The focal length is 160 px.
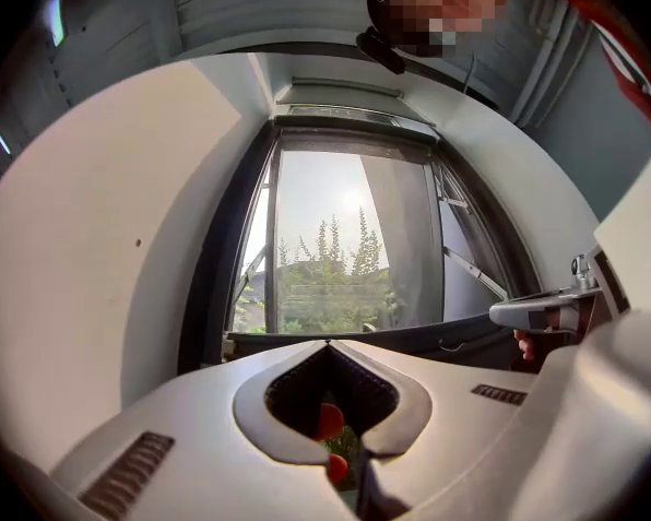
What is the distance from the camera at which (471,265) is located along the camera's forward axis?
449 millimetres

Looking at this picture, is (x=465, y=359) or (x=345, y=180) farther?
(x=345, y=180)

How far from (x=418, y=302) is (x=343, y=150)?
2.346 feet

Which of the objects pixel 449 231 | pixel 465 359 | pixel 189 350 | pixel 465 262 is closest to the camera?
pixel 189 350

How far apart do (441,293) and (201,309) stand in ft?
2.442

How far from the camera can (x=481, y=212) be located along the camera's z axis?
38.2 centimetres

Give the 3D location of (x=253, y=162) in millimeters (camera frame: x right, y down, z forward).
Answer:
(-180, -246, 359)

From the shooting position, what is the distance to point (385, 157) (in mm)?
632

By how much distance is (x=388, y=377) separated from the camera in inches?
2.40

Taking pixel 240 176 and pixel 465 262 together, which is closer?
pixel 240 176

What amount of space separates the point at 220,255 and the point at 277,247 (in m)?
0.323

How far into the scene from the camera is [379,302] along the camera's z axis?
613 mm

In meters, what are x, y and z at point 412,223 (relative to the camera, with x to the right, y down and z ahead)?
(0.370, -0.159, 0.643)

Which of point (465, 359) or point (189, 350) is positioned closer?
point (189, 350)

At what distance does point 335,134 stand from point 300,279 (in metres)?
0.571

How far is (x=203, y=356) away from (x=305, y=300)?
414mm

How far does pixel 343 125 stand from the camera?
526mm

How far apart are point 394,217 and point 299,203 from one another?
38.4 cm

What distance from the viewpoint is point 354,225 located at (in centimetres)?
61.1

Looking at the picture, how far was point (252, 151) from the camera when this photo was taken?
36.9cm

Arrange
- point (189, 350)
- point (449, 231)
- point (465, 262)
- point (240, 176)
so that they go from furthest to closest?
point (449, 231), point (465, 262), point (240, 176), point (189, 350)

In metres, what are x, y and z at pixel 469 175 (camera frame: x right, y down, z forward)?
(0.513, -0.307, 0.435)

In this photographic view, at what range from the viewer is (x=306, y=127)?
0.523 meters
